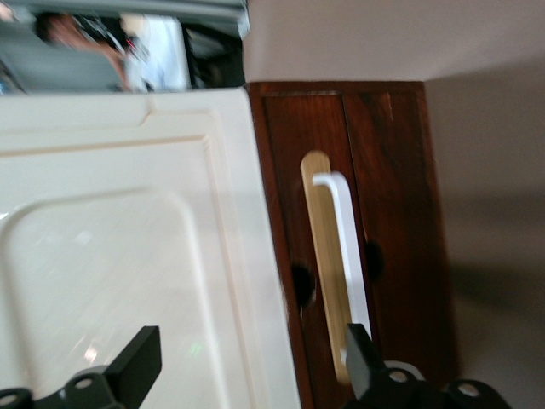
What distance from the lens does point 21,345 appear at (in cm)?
19.7

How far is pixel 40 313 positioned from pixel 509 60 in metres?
0.389

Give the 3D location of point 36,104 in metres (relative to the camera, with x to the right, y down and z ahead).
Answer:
(-0.142, -0.062, 0.196)

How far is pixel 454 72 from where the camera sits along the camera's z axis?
309mm

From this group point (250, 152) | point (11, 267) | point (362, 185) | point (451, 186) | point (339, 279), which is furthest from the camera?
point (451, 186)

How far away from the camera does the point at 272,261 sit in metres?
0.264

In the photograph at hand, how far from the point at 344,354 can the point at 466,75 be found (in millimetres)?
275

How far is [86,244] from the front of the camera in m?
0.211

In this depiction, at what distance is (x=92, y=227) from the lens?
0.212 meters

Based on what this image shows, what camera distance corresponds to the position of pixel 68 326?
208 millimetres

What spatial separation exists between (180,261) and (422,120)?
10.63 inches

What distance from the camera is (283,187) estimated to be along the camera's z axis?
267mm

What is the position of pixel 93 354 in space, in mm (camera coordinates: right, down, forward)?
(-118, 94, 214)

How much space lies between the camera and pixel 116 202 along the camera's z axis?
0.217 meters

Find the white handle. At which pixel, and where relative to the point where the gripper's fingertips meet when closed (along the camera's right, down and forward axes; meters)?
[349,247], offset (0.070, -0.023, 0.092)

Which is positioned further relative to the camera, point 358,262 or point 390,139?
point 390,139

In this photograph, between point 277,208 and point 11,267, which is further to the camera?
point 277,208

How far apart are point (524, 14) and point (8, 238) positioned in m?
0.391
